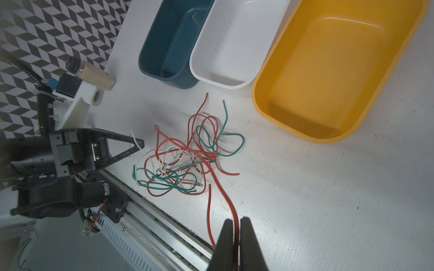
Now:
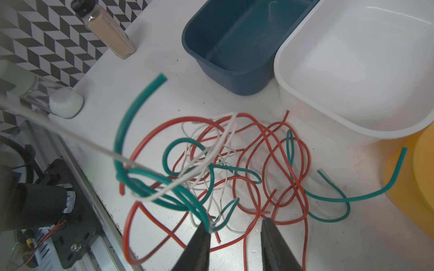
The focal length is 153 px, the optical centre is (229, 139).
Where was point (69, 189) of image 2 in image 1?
[103, 182]
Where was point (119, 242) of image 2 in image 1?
[140, 199]
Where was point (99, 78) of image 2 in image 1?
[97, 110]
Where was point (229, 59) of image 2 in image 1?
[176, 67]
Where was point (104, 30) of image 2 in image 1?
[90, 76]
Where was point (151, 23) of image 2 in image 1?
[120, 57]
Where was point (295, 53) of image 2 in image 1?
[206, 53]
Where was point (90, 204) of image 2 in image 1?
[118, 187]
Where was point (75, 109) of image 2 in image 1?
hidden
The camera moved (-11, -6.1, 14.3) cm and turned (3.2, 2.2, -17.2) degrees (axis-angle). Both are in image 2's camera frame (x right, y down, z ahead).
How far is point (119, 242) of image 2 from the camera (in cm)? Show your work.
In image 1: (140, 199)
Lens distortion: small, but non-square pixels can throw off triangulation
Estimated depth ≈ 24.1 cm
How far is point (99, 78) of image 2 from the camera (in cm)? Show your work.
In image 1: (97, 110)
Lens distortion: small
Corrected for the turn = (97, 110) rotated by (-3.2, -2.2, 17.2) degrees = (102, 79)
Parallax in x = 102 − 99 = 3 px, too small to triangulate
Estimated depth ≈ 40.9 cm
